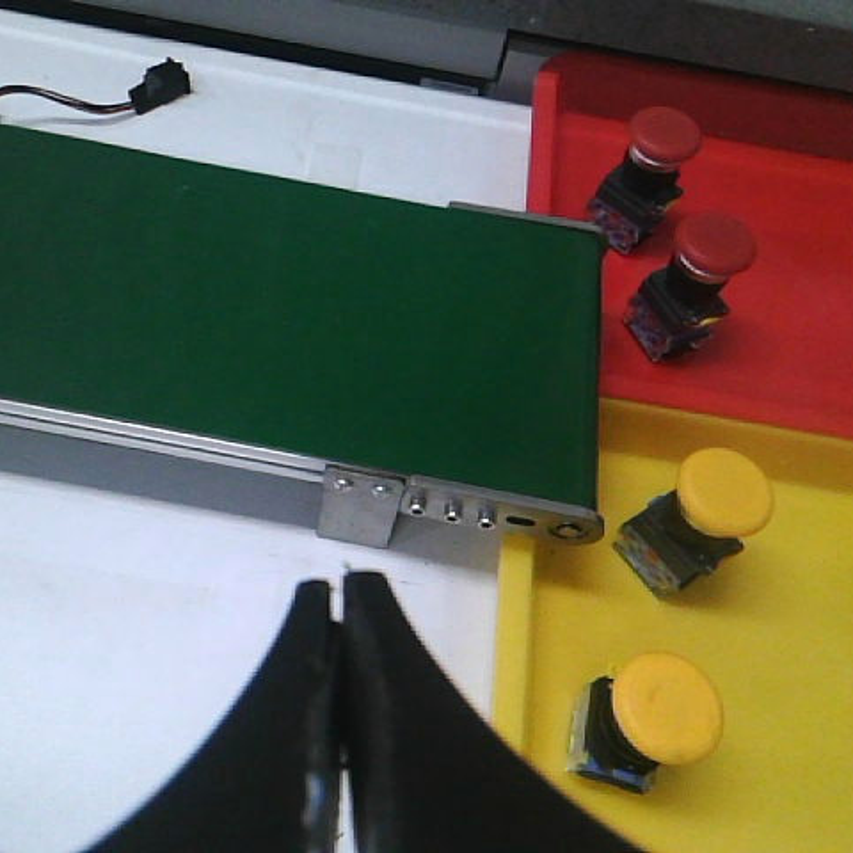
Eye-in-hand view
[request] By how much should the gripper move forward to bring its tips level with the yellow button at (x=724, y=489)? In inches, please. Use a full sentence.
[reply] The remaining forward travel before the fingers are even with the yellow button at (x=724, y=489) is 8.6 in.
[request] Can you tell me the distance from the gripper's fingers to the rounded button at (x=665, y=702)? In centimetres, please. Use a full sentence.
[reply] The gap from the gripper tips to the rounded button at (x=665, y=702) is around 22.8 cm.
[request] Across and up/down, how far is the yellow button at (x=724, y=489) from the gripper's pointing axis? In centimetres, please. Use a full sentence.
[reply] To line the gripper up with the yellow button at (x=724, y=489) in its own frame, it should move 14.9 cm right and 8.2 cm down.
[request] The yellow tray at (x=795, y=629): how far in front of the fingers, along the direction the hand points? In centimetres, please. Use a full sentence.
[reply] The remaining forward travel before the fingers are even with the yellow tray at (x=795, y=629) is 24.2 cm.
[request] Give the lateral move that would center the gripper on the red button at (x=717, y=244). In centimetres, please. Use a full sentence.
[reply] Lining my fingers up with the red button at (x=717, y=244) takes a sideways move of 17.4 cm right.
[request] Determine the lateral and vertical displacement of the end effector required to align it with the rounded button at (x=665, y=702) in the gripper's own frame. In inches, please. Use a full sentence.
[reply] The in-plane displacement from the gripper axis to the rounded button at (x=665, y=702) amounts to 4.3 in right and 5.1 in down.
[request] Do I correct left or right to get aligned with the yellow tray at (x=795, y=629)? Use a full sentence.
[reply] Relative to my fingers, the yellow tray at (x=795, y=629) is on my right.
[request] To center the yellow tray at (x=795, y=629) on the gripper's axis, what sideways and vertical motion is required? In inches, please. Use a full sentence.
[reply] In the end effector's frame, pointing the fingers straight at the yellow tray at (x=795, y=629) calls for a shift of 8.0 in right and 6.4 in down.
